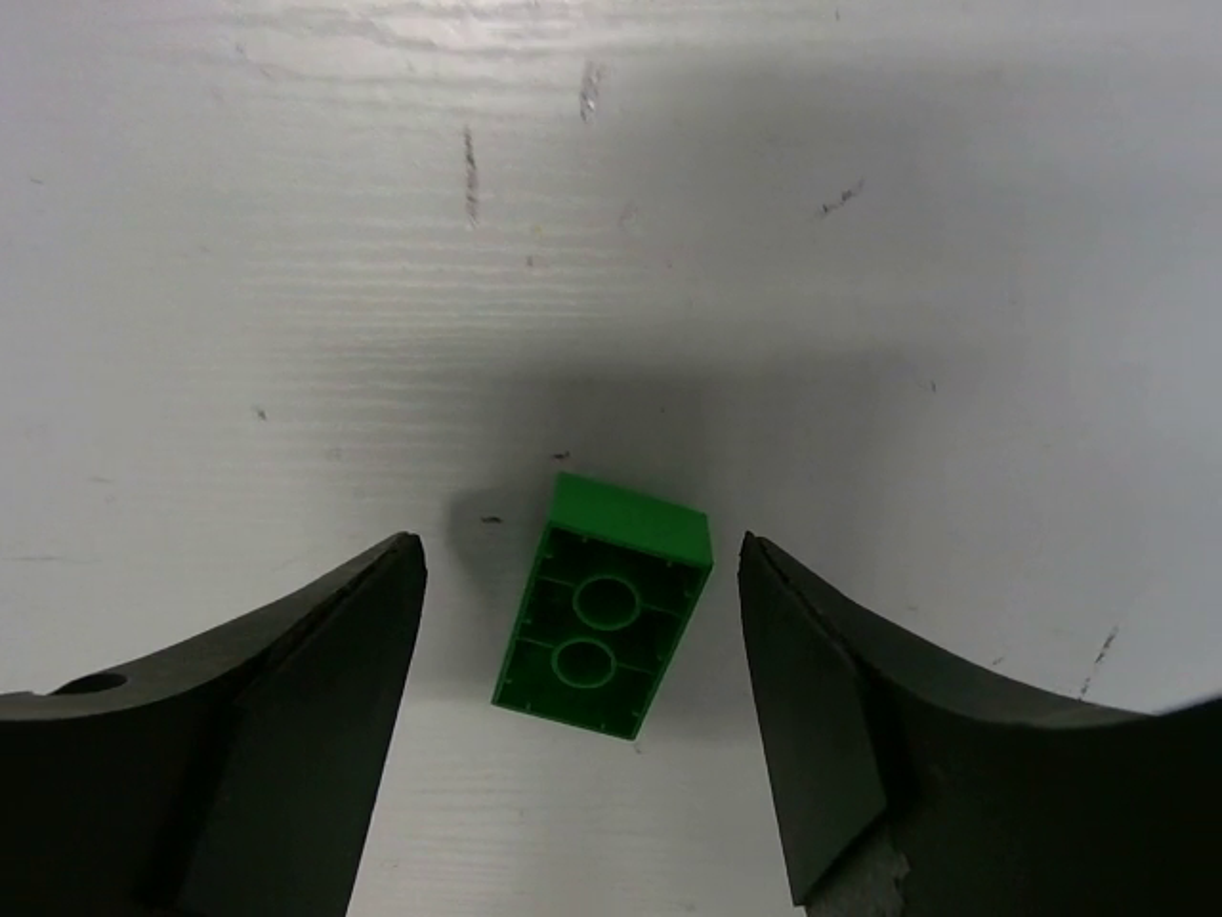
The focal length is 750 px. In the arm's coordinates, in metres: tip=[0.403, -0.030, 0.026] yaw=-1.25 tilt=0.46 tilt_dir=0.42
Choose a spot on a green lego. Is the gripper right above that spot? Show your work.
Green lego: pixel (625, 554)
Going straight down, the gripper lands at: (579, 553)
Gap right in the picture: about 0.009 m
Gap up in the picture: about 0.002 m
Picture right, in the arm's axes = (cos(yaw), sin(yaw)) = (cos(-1.25), sin(-1.25)) = (0.315, -0.949)
Picture up, in the arm's axes = (-sin(yaw), cos(yaw)) = (0.949, 0.315)
Move = gap right * picture right + gap up * picture up = 0.009 * (0.315, -0.949) + 0.002 * (0.949, 0.315) = (0.005, -0.008) m
Goal = tip + move = (0.403, -0.030) + (0.005, -0.008) = (0.408, -0.038) m
Length of the move = sqrt(0.005^2 + (-0.008)^2) = 0.009 m
Lined up (within 0.02 m)? 0.009 < 0.02, so yes
